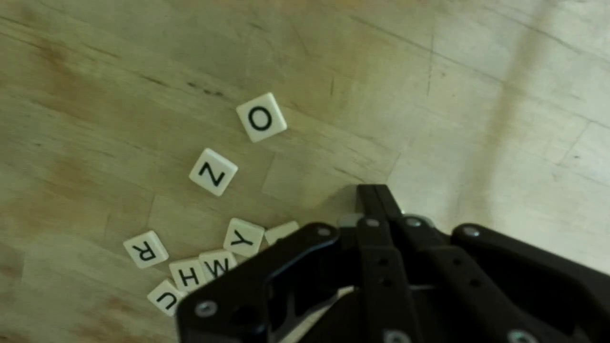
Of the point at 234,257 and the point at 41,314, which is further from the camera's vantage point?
the point at 41,314

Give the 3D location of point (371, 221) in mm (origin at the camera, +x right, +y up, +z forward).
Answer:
(23, -18, 127)

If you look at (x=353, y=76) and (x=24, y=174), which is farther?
(x=24, y=174)

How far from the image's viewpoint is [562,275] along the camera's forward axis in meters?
0.097

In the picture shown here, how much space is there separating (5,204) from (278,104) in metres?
0.167

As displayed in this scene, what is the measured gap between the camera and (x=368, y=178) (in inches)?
6.84

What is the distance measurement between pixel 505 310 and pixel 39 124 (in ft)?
0.702

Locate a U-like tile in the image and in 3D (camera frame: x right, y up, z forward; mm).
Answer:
(166, 297), at (-82, -72, 202)

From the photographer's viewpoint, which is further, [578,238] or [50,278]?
[50,278]

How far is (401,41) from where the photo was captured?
0.152 metres

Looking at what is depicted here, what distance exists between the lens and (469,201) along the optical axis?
0.173 meters

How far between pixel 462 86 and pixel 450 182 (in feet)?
0.150

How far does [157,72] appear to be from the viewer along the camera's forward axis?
16.5cm

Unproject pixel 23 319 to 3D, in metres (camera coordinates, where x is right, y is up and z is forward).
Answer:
(-0.181, -0.094, 0.224)

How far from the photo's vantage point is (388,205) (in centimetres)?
14.4

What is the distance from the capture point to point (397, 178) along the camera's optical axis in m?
0.172

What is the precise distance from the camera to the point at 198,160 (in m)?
0.174

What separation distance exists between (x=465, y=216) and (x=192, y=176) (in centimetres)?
13.9
